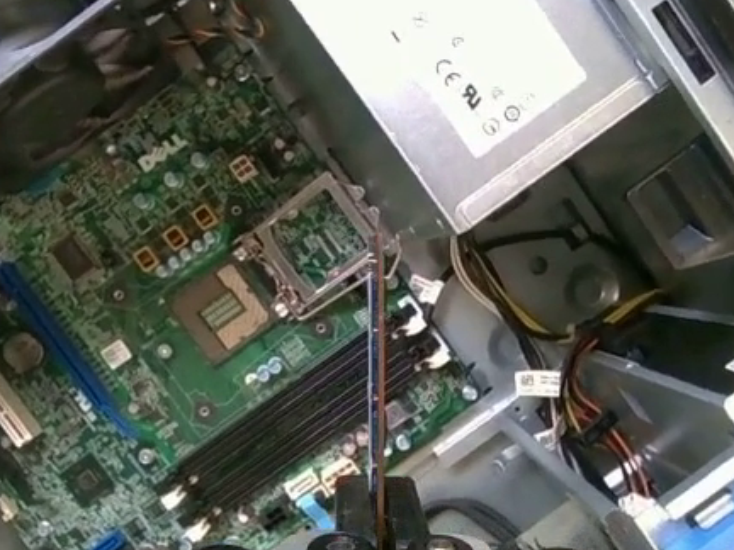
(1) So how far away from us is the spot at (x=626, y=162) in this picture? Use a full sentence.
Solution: The camera sees the spot at (x=626, y=162) at a depth of 29.8 cm.
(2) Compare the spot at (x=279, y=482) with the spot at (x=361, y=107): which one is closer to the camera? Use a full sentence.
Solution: In the depth comparison of the spot at (x=279, y=482) and the spot at (x=361, y=107), the closer one is the spot at (x=361, y=107).
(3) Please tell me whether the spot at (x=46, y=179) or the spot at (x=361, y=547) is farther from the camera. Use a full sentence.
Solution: Of the pair the spot at (x=46, y=179) and the spot at (x=361, y=547), the one farther out is the spot at (x=46, y=179).
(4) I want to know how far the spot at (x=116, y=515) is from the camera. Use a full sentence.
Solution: Relative to the camera, the spot at (x=116, y=515) sits at a depth of 34.4 cm.
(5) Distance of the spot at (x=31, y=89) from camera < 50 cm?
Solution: yes
